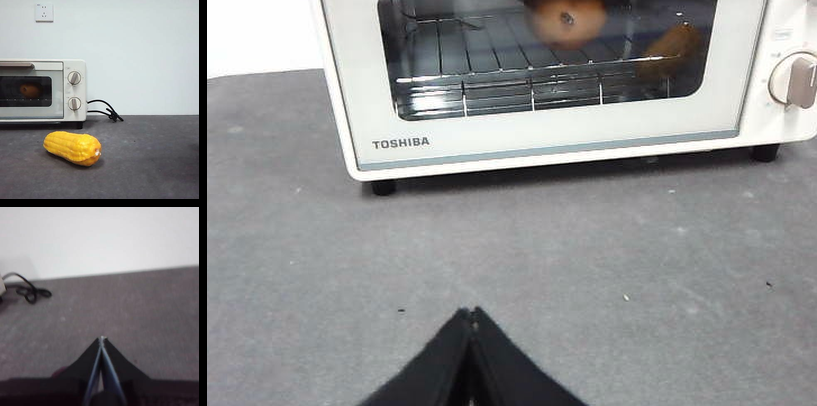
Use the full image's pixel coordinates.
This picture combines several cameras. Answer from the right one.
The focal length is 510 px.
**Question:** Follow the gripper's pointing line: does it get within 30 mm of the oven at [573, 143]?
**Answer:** no

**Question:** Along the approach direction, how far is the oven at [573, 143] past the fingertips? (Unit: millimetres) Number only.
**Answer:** 277

